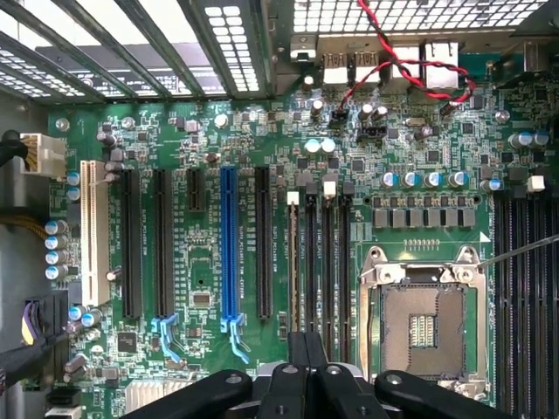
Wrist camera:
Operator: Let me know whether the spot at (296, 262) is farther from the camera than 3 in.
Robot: Yes
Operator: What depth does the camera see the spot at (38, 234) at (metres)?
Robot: Approx. 0.211 m
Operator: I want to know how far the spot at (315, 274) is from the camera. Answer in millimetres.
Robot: Approx. 210 mm
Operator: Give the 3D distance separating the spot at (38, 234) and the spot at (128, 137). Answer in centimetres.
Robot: Approx. 8.2 cm
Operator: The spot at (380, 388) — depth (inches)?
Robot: Approx. 3.5 in
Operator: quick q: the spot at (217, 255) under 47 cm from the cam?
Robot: Yes
